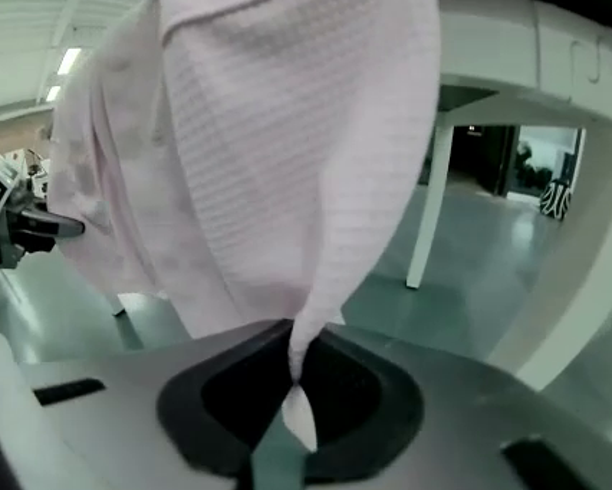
<question>Which is the more distant of the spot at pixel <391, 293> and the spot at pixel <471, 226>?</question>
<answer>spot at pixel <471, 226></answer>
<question>Roughly how far is the spot at pixel <437, 303> from the spot at pixel <444, 154> in the actual scene, in cm? Round it. Just the number.</question>
<answer>64</answer>
<question>Depth of the spot at pixel <467, 194> from the viewer, in cm? Round it. Just the number.</question>
<answer>212</answer>
